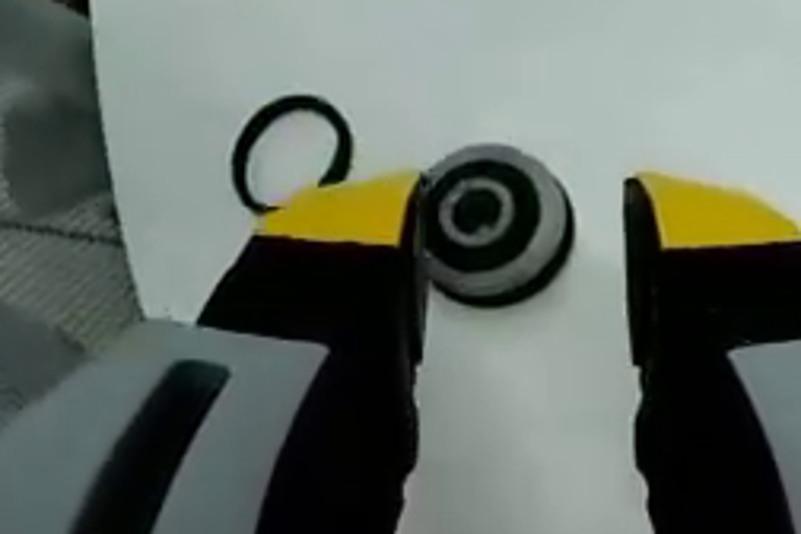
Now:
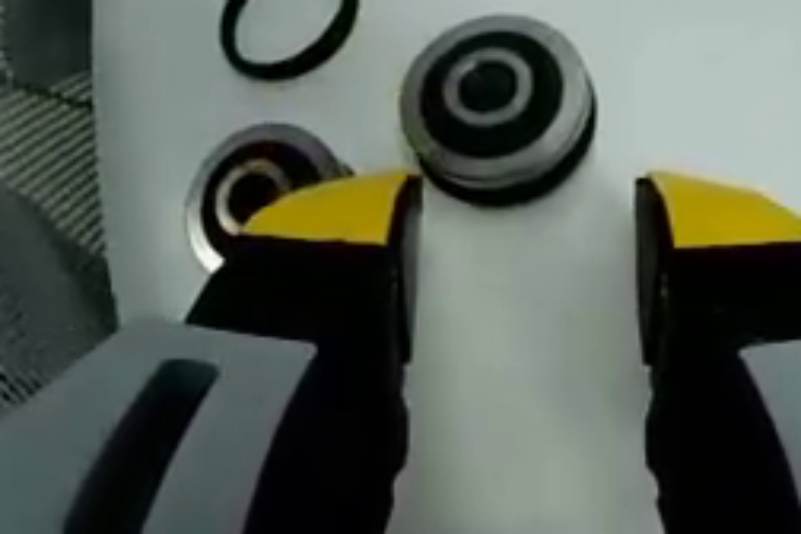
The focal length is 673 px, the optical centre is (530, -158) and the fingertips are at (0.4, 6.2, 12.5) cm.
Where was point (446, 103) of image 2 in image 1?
[442, 227]
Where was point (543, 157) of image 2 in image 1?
[529, 264]
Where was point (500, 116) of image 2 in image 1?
[489, 235]
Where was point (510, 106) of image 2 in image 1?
[496, 226]
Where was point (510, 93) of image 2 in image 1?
[495, 215]
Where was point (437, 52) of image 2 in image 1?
[429, 182]
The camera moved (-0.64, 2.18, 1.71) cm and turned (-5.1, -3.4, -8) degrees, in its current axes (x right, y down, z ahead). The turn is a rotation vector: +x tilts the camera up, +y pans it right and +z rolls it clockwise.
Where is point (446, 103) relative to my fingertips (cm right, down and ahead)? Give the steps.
In image 1: (442, 227)
Lens distortion: too large to triangulate
Depth by eye ≈ 13.6 cm
Right of the camera ≈ -1.8 cm
Down from the camera ≈ 5.6 cm
From the fingertips = (right, down, depth) − fingertips = (-1.8, 5.6, 13.6) − (0.4, 6.2, 12.5) = (-2.2, -0.6, 1.1) cm
Between the fingers? maybe
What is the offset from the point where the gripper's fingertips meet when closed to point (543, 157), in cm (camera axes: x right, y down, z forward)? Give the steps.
In image 1: (529, 264)
Lens distortion: too large to triangulate
Depth by eye ≈ 12.5 cm
Right of the camera ≈ 0.3 cm
Down from the camera ≈ 6.3 cm
From the fingertips = (right, down, depth) − fingertips = (0.3, 6.3, 12.5) − (0.4, 6.2, 12.5) = (-0.1, 0.1, 0.0) cm
Between the fingers? yes
